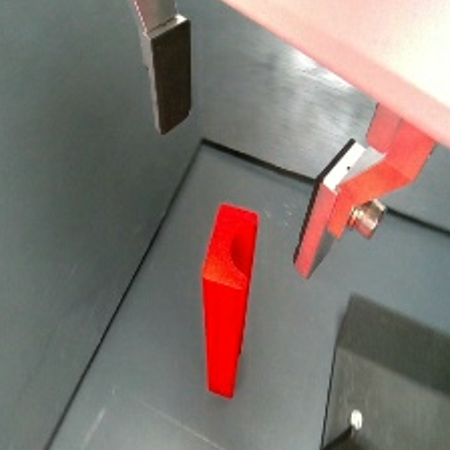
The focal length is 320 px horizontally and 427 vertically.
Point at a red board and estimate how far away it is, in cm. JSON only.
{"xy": [228, 264], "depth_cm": 16.4}
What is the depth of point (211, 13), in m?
0.40
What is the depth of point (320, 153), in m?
0.38
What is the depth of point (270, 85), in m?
0.39
